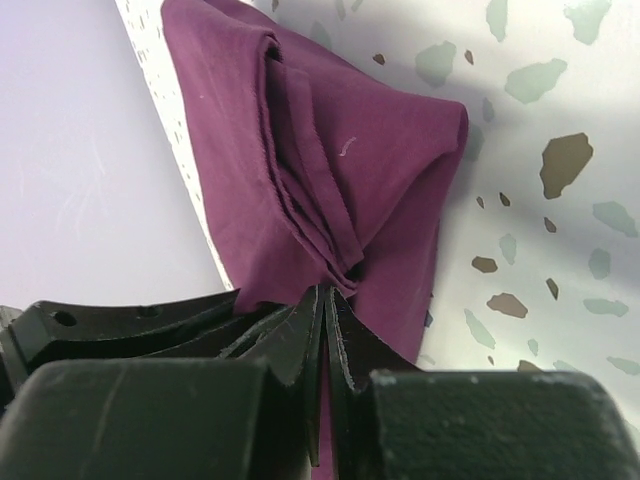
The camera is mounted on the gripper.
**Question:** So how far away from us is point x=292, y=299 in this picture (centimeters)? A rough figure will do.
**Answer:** 17cm

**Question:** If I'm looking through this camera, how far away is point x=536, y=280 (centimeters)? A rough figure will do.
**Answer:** 16cm

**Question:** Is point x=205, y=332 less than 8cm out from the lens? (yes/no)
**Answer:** no

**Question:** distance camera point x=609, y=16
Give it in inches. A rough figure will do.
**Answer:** 4in

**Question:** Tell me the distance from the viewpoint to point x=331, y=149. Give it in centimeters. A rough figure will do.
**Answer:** 13cm

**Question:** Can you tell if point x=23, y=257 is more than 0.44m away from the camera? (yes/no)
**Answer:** yes

